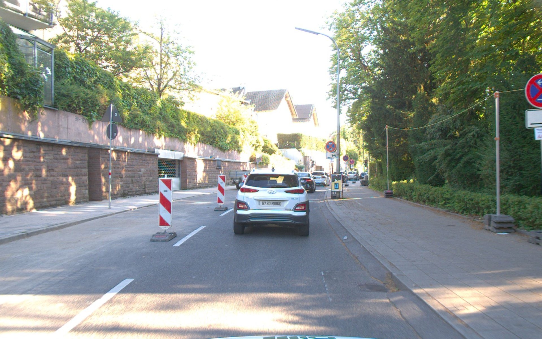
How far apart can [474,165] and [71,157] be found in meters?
15.4

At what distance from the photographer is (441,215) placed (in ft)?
45.3

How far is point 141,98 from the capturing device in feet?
90.9

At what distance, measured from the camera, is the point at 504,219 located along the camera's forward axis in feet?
32.6

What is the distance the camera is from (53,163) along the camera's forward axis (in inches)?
650

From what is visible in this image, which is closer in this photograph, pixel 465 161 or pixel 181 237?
pixel 181 237

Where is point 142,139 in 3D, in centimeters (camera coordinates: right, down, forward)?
(-781, -150, 2676)

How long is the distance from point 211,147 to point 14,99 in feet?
85.3

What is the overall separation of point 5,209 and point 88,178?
5520 millimetres

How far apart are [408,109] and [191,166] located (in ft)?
55.0

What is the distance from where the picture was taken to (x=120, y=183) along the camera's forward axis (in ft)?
73.3

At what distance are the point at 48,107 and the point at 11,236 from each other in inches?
328

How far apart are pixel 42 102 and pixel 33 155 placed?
7.20 feet

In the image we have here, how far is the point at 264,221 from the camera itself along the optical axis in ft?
33.1

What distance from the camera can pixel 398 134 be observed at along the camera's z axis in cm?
2510

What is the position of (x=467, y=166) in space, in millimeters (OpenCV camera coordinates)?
(7213, 1, 17135)

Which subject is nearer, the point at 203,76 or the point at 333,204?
the point at 333,204

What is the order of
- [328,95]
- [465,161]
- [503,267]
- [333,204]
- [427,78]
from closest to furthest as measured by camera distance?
[503,267], [465,161], [333,204], [427,78], [328,95]

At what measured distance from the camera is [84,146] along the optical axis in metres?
19.0

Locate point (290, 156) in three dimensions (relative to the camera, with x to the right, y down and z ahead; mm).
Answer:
(2566, -1598, 77039)

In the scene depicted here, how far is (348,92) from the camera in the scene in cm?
4322

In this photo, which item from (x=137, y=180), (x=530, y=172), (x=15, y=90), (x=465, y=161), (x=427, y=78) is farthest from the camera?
(x=137, y=180)

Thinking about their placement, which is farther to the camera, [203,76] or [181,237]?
[203,76]
